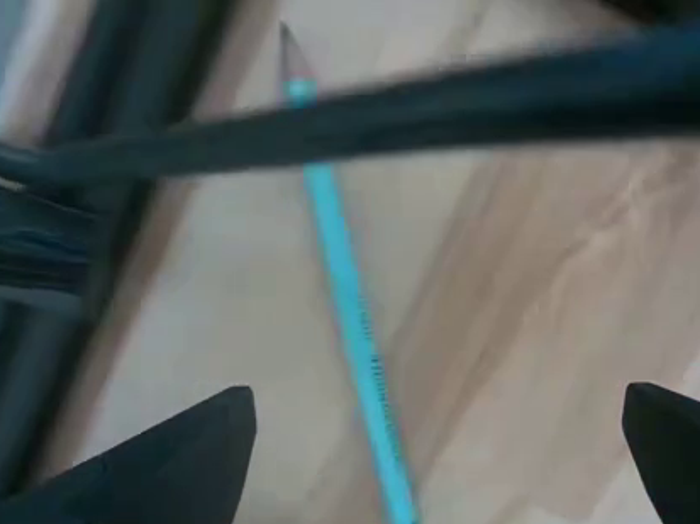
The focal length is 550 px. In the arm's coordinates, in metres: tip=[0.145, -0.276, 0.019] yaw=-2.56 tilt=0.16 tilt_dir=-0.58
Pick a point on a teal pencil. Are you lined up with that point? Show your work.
Teal pencil: pixel (353, 312)
Where the gripper would land: (435, 354)
Error right in the picture ~ -0.020 m
Error up in the picture ~ 0.011 m
Picture right, in the arm's axes = (cos(yaw), sin(yaw)) = (cos(-2.56), sin(-2.56)) = (-0.836, -0.549)
Picture up, in the arm's axes = (-sin(yaw), cos(yaw)) = (0.549, -0.836)
Move = error right * picture right + error up * picture up = -0.020 * (-0.836, -0.549) + 0.011 * (0.549, -0.836) = (0.023, 0.002) m
Target = tip + move = (0.145, -0.276) + (0.023, 0.002) = (0.168, -0.274) m
Distance to move = sqrt(0.023**2 + 0.002**2) = 0.023 m
Lined up (within 0.02 m)? 0.023 >= 0.02, so no
